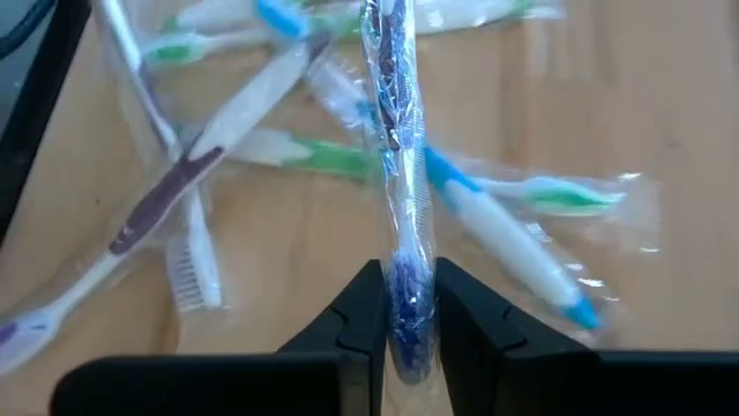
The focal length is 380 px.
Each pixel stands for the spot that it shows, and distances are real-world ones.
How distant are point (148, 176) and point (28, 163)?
0.207 feet

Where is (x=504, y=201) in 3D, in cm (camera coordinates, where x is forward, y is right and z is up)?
(14.3, 4.9, 0.2)

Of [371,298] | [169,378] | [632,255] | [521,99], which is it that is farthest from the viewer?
[521,99]

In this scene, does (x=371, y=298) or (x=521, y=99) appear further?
(x=521, y=99)

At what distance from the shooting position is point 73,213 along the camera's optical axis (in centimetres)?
16.4

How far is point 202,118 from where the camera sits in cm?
17.1

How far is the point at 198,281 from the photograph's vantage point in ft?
0.477

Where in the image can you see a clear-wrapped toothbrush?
(396, 173)

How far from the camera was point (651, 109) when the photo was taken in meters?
0.152

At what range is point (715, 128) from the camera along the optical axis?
5.80 inches

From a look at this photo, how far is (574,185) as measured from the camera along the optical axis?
0.434 ft

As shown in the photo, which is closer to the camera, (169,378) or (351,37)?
(169,378)

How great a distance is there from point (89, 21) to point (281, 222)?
0.525ft

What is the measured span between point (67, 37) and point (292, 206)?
0.159m

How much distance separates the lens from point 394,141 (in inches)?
4.43

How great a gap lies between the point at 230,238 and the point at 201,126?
0.051 metres

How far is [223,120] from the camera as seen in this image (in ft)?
0.461

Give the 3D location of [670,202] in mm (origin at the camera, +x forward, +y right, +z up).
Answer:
(141, 112, 2)
